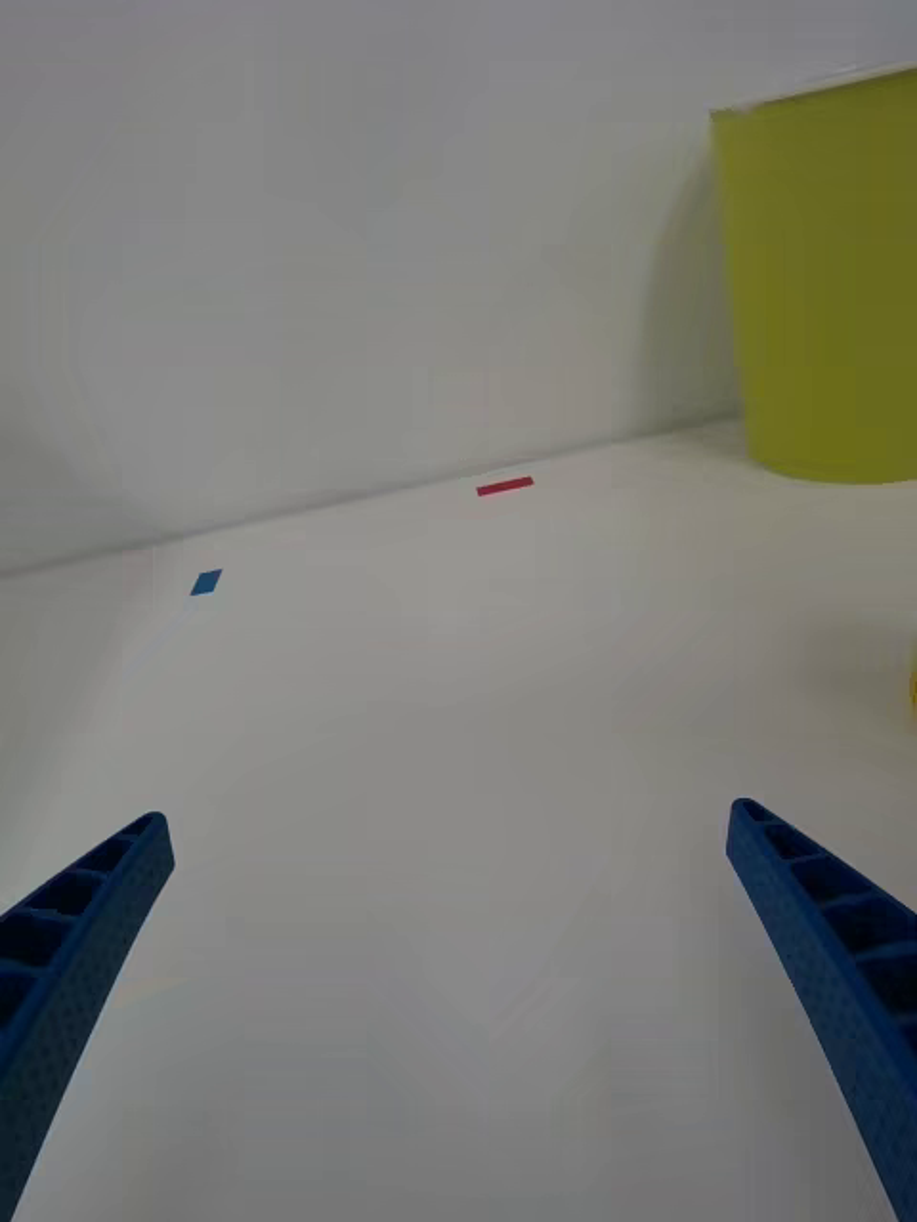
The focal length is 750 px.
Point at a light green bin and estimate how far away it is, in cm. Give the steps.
Position in the image: (828, 287)
Opposite edges: (813, 92), (813, 480)
Apparent span = 480 - 92 = 388 px
Real span ≈ 22.5 cm
Depth = focal length · real span / apparent span = 750 · 22.5 / 388 = 43.5 cm
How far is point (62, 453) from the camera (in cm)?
60.8
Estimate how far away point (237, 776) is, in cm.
37.8
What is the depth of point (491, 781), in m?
0.334
